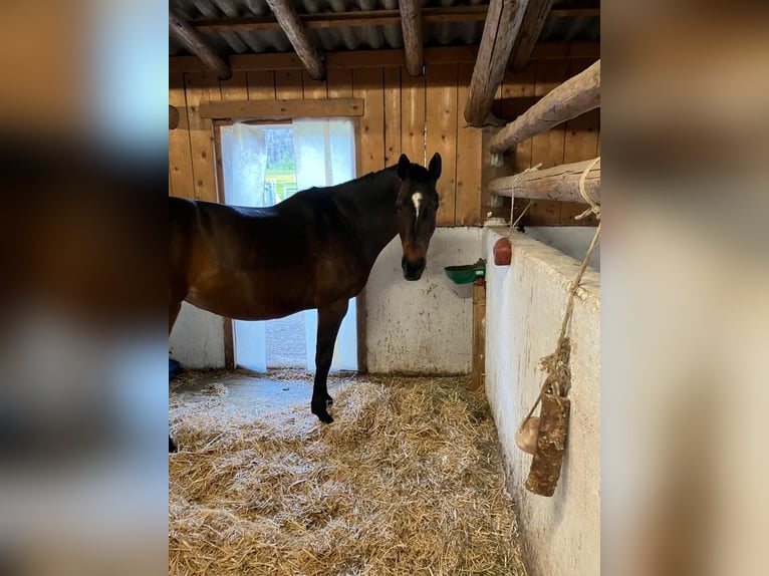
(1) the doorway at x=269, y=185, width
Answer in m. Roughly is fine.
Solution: 1.2 meters
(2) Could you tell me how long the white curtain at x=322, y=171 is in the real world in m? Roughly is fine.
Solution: 2.2 meters
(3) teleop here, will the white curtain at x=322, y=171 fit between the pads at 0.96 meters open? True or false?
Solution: True
